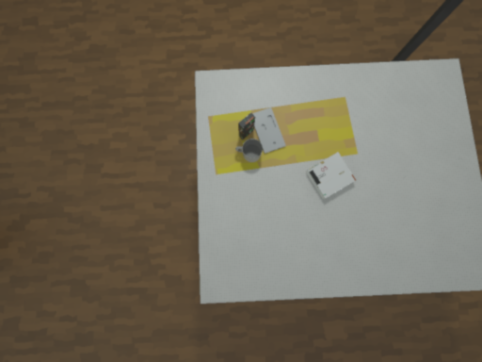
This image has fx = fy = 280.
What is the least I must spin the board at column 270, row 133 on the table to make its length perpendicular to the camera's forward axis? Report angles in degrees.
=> 71°
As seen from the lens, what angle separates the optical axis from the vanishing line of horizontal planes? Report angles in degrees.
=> 81°
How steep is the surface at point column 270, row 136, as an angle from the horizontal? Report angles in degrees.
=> 0°
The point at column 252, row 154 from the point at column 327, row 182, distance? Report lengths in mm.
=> 316 mm
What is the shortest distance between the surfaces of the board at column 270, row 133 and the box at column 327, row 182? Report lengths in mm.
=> 132 mm
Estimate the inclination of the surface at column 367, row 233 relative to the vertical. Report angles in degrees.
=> 90°
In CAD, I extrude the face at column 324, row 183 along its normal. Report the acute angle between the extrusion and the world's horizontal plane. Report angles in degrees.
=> 89°
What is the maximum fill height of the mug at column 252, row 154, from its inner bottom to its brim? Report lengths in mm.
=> 69 mm
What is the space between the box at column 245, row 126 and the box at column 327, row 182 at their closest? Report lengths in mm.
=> 272 mm
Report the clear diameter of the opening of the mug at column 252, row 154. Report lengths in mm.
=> 77 mm
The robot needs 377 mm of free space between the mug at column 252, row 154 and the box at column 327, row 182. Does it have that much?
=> No
